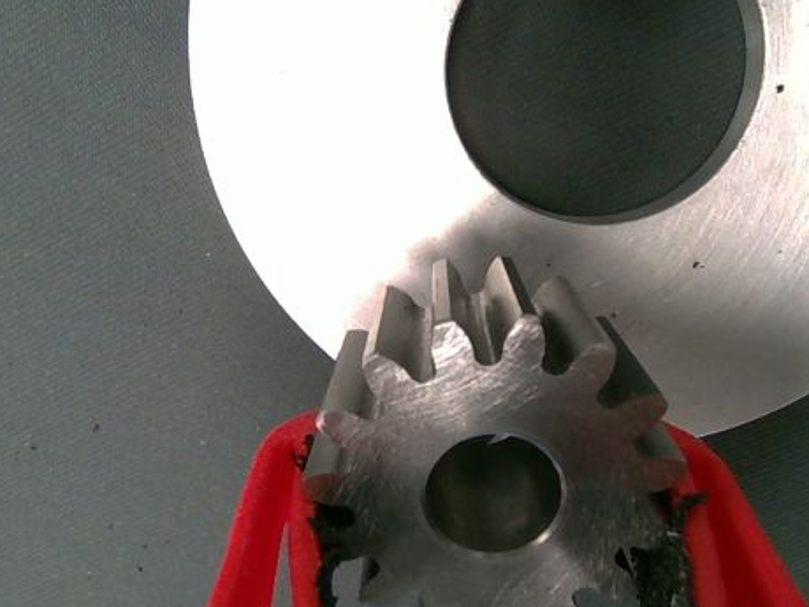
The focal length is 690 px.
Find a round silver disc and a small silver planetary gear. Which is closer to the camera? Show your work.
Round silver disc: at (345, 125), depth: about 11.6 cm
Small silver planetary gear: at (489, 449), depth: about 8.3 cm
Compare the depths: 8.3 < 11.6
Closer to the camera: small silver planetary gear
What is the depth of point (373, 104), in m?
0.115
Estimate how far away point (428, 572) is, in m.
0.077
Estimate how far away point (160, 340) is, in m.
0.134
